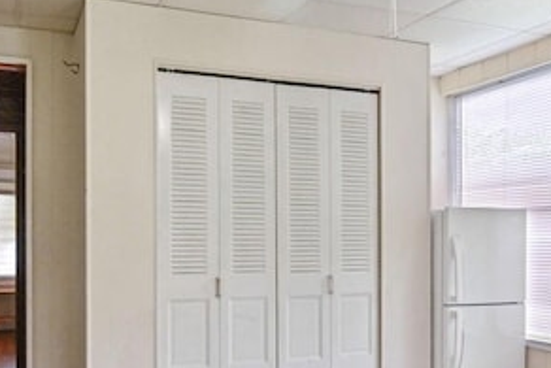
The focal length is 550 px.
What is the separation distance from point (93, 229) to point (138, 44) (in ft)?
3.12

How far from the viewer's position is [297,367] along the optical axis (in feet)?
9.71

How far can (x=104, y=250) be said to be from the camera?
8.33ft

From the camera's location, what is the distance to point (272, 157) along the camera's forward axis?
3.00 m

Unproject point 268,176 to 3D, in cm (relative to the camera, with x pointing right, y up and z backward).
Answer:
(-5, 3, -298)

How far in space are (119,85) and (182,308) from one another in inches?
45.5

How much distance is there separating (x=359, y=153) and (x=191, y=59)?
3.65 ft

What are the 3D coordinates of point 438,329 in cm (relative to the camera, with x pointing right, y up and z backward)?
(94, -87, -332)

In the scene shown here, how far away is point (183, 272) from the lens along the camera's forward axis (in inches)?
107

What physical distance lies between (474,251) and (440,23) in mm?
1310

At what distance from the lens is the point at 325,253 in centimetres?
310

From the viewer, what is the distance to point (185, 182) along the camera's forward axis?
2.76 meters

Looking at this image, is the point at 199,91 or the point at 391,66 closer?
the point at 199,91

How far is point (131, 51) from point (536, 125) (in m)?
2.53

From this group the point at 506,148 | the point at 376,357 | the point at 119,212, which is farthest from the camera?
the point at 506,148

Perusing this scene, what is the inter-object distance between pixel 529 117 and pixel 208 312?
94.5 inches

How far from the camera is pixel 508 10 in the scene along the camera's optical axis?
314 centimetres

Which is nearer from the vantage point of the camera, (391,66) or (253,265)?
(253,265)

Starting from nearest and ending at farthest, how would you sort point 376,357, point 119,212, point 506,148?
point 119,212 → point 376,357 → point 506,148

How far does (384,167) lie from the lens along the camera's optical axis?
10.9ft

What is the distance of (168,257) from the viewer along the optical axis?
2.69m

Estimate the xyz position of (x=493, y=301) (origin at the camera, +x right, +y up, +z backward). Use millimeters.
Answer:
(1259, -705, -3388)
